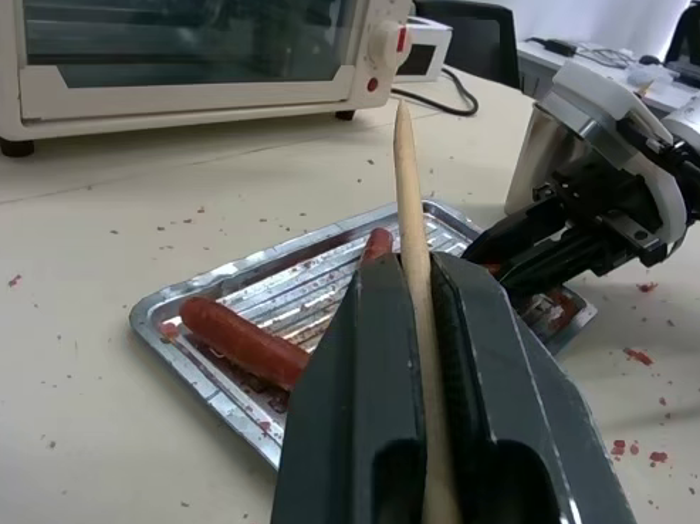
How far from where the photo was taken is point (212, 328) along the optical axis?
230 mm

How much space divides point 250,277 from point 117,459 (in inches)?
4.39

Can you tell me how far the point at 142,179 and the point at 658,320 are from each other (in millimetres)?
333

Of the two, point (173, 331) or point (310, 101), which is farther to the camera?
point (310, 101)

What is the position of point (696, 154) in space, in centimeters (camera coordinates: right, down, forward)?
(17.5, -5.4, 27.3)

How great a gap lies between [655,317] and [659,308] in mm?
14

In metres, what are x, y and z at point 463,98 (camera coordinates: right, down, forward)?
(0.145, -0.210, 0.708)

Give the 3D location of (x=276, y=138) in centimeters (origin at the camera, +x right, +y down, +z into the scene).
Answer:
(-6.1, -10.2, 46.1)

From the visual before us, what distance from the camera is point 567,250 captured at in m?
0.290

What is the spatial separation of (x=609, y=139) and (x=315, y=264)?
0.162 m

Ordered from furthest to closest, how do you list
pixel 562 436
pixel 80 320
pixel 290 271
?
1. pixel 290 271
2. pixel 80 320
3. pixel 562 436

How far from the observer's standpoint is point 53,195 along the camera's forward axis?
318 millimetres

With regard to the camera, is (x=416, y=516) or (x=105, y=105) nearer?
(x=416, y=516)

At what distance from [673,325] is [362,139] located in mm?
292

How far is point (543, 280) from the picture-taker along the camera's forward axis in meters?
0.291

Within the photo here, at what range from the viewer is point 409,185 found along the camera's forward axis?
13.0 centimetres

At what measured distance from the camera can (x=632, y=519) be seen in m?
0.056

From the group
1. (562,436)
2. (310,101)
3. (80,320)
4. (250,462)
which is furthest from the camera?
(310,101)

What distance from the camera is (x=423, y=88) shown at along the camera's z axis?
27.58 inches

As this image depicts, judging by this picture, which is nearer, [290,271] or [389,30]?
[290,271]

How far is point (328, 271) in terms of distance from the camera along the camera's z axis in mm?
302

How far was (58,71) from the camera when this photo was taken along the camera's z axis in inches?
12.42

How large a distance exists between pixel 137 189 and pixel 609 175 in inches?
10.63
